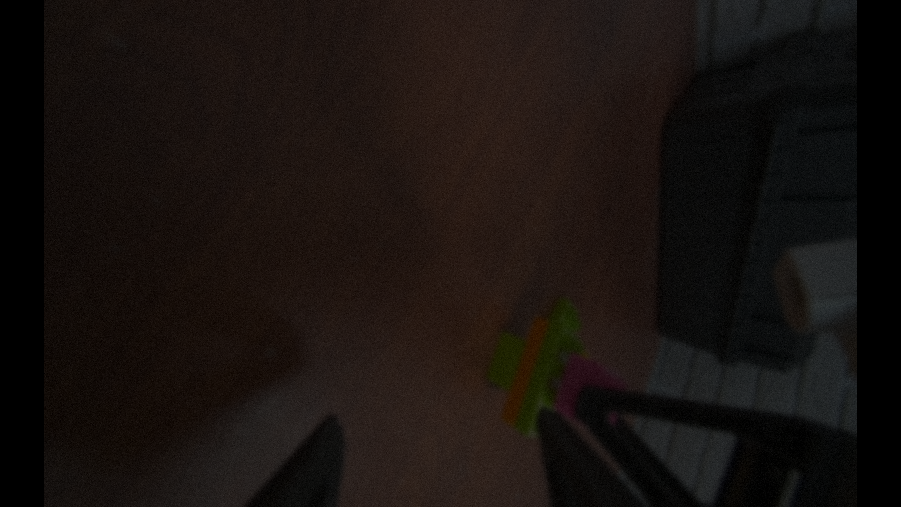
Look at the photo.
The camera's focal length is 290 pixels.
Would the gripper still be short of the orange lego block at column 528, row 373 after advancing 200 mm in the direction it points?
no

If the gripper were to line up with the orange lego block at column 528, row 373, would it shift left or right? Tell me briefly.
From what I can see, right.

